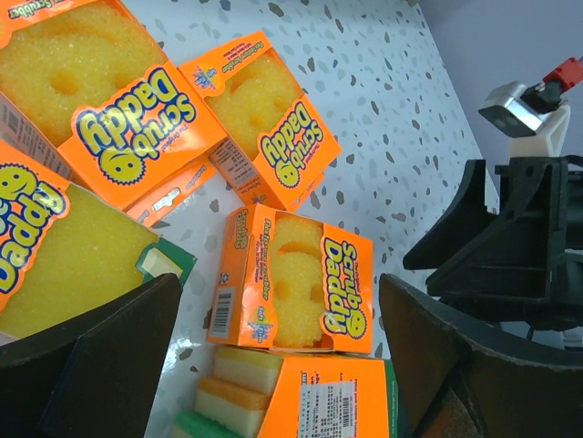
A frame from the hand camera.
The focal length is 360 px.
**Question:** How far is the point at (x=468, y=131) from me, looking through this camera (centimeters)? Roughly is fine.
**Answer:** 67 cm

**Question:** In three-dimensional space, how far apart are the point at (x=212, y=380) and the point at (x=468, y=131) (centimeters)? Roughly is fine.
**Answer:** 64 cm

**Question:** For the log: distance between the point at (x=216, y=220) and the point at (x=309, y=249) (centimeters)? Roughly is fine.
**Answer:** 8 cm

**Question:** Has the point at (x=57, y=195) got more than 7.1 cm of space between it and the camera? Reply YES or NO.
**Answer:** YES

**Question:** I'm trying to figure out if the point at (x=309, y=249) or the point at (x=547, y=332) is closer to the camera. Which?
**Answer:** The point at (x=309, y=249)

